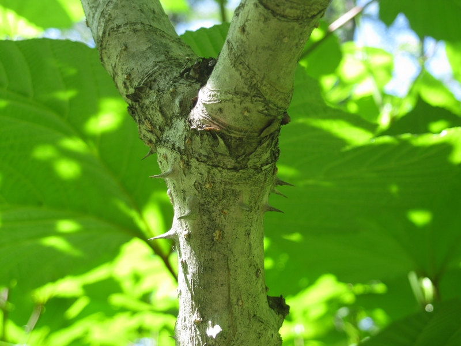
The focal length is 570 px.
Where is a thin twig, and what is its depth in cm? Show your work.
Location: (162, 256)
Endpoints: (140, 237), (177, 281)
Apparent size = sqrt((177 - 140)^2 + (281 - 237)^2) = 57 px
True size ≈ 2.4 cm
Depth = focal length * true size / apparent size = 570 * 2.4 / 57 = 24.0 cm
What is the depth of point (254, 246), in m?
0.160
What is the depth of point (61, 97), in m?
0.221
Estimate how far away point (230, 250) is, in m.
0.157
